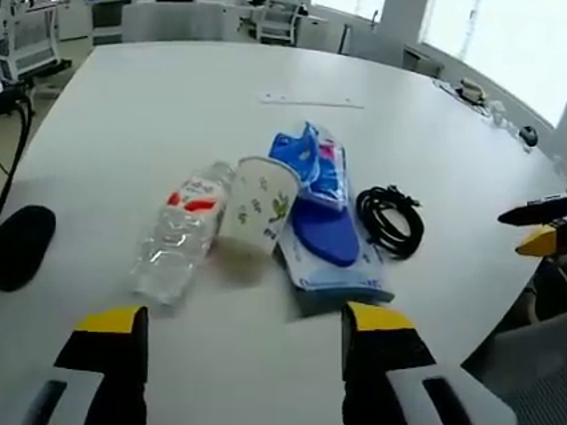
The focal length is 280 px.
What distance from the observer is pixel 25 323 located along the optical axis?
0.155 m

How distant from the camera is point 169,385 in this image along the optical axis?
17.3cm

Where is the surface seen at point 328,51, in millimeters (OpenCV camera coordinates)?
(668, -2143, 3333)

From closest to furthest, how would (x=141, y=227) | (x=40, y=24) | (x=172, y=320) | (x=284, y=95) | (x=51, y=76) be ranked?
(x=172, y=320) < (x=141, y=227) < (x=284, y=95) < (x=40, y=24) < (x=51, y=76)

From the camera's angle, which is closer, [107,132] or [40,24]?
[107,132]

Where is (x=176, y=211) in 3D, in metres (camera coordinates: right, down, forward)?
(-0.092, 0.000, 0.230)

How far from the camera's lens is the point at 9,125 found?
131.7 cm

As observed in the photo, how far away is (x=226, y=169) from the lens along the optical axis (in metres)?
0.273

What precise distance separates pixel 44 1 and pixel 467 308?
13.060 ft

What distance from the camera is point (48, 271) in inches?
7.80

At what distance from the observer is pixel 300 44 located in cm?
315.1

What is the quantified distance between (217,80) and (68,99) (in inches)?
14.03

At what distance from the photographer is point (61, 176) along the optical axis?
28.4 cm

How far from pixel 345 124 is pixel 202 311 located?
1.573ft

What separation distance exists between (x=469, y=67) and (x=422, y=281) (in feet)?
9.141

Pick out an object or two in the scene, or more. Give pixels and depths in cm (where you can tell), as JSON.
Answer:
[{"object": "white table", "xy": [209, 95], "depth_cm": 53.7}, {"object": "clear bag", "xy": [325, 177]}]

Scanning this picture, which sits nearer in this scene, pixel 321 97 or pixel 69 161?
pixel 69 161

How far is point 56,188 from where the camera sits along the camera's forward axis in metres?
0.269
